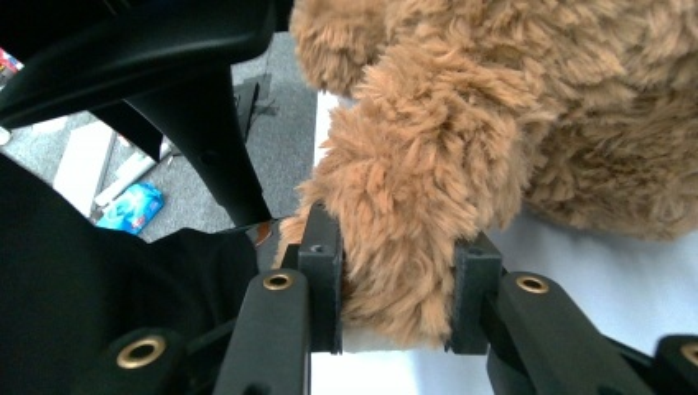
The picture puts the point at <27, 336> at a depth of 18.5 centimetres.
Checking the point at <246, 199> against the point at <382, 157>, the farther from the camera turns out to be the point at <246, 199>.
In terms of distance to the camera, between the point at <270, 117> and the point at <66, 285> the larger belongs to the point at <270, 117>.
Between the point at <18, 237> and the point at <155, 84>, the one lying at greater depth is the point at <155, 84>.
The straight-line distance between the point at <155, 84> and the point at <18, 237> is 13.6 centimetres.
